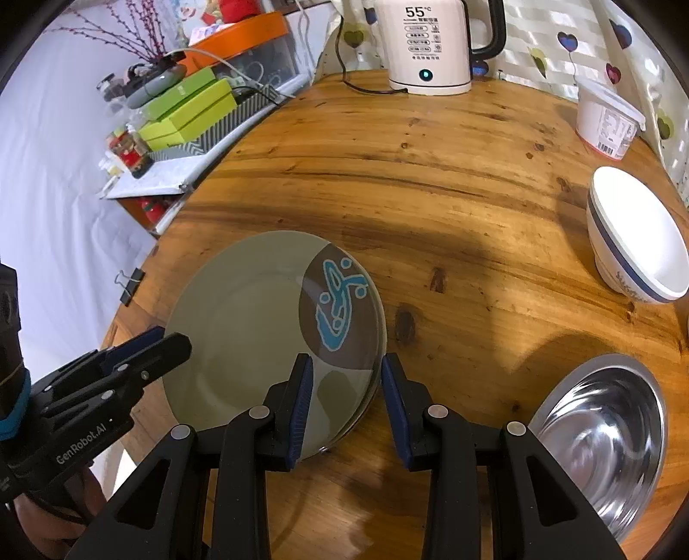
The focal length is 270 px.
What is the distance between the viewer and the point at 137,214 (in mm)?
790

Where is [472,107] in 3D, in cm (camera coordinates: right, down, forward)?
(18.0, -26.1, 27.2)

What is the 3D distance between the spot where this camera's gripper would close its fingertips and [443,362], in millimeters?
59

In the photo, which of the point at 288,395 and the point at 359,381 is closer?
the point at 288,395

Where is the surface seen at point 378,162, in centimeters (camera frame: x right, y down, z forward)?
(3.4, -13.0, 24.1)

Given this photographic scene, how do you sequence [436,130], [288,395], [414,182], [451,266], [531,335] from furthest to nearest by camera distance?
1. [436,130]
2. [414,182]
3. [451,266]
4. [531,335]
5. [288,395]

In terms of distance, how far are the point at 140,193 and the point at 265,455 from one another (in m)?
0.648

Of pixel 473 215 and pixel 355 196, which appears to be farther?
pixel 355 196

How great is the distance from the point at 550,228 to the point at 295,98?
1.613 feet

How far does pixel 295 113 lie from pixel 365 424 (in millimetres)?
443

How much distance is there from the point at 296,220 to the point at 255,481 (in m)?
0.209

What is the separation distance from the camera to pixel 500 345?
13.8 cm

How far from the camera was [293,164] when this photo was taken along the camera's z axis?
0.903 ft

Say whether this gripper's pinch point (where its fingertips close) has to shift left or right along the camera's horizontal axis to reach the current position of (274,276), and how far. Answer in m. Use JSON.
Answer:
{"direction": "left", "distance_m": 0.044}

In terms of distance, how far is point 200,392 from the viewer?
14.0cm

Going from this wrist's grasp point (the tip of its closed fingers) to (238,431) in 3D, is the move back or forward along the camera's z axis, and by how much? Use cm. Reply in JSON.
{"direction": "back", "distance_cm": 6.3}

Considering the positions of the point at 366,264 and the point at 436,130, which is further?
the point at 436,130

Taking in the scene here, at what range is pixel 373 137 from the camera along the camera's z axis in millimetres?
268

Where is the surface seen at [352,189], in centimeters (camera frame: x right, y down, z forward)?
(0.8, -9.4, 22.9)

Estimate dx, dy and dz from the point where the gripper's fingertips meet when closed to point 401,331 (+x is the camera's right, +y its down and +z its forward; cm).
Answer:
(3.4, -1.3, 2.9)

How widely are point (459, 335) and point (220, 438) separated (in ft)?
0.448

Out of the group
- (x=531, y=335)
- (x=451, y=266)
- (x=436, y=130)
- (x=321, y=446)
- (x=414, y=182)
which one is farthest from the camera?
(x=436, y=130)

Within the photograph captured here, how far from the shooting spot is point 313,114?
341 millimetres

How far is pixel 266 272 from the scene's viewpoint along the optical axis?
0.533 ft

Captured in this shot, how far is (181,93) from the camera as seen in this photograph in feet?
1.067

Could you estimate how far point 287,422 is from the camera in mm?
74

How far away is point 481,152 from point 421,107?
0.133 meters
